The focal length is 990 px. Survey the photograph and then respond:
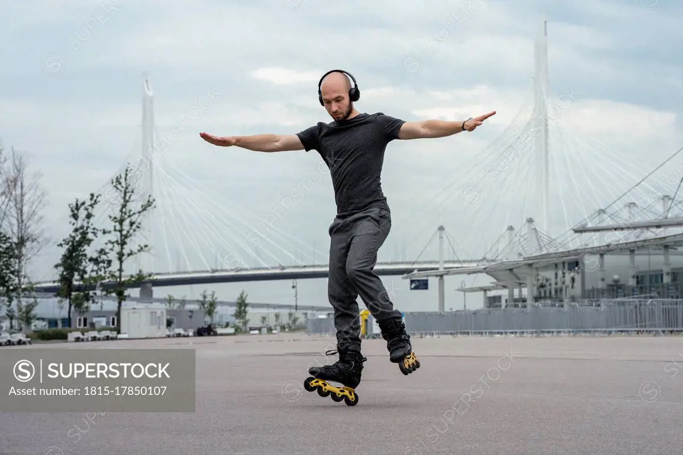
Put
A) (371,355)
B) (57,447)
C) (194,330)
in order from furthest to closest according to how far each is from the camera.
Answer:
(194,330) → (371,355) → (57,447)

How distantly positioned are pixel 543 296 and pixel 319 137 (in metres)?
50.5

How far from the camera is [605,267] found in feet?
153

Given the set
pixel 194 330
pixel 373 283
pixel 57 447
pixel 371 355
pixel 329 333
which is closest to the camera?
pixel 57 447

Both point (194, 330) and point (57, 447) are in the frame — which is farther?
point (194, 330)

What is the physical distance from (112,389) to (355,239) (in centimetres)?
154

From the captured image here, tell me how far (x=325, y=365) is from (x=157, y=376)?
98 cm

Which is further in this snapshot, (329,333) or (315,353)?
(329,333)

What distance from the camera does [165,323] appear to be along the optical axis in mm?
49656

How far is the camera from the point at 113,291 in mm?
48438

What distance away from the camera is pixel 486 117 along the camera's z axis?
482cm

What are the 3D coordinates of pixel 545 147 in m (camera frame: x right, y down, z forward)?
(11.04, -4.30, 53.22)

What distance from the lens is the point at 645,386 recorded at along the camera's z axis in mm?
6668

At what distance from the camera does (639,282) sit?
1735 inches

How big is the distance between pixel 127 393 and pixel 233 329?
68878mm

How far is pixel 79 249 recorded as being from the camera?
45750 millimetres

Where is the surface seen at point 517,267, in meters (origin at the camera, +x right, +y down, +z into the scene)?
(9.62, 2.20, 53.75)

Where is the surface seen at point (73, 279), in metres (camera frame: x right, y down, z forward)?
(-12.42, 2.39, 45.59)

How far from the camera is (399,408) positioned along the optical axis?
502cm

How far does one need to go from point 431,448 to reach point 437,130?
193 centimetres

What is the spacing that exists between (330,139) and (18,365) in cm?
202

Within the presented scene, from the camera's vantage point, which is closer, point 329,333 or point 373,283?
point 373,283

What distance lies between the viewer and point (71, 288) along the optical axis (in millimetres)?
45562
